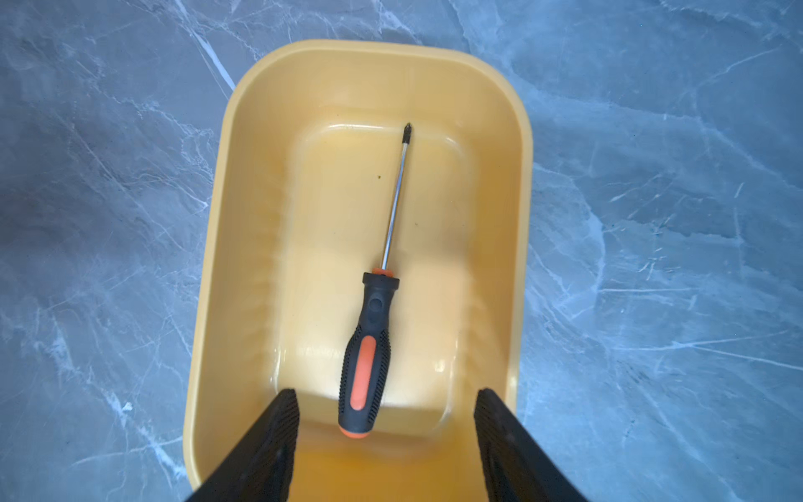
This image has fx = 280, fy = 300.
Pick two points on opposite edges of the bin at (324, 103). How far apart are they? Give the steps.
True size ≈ 16.3 cm
Edges: (204, 257), (523, 291)
Size in the image = √((523 - 204)² + (291 - 257)²) = 321 px
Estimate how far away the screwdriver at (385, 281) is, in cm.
18.7
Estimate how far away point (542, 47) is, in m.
0.214
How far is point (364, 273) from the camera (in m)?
0.189
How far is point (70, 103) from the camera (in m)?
0.226
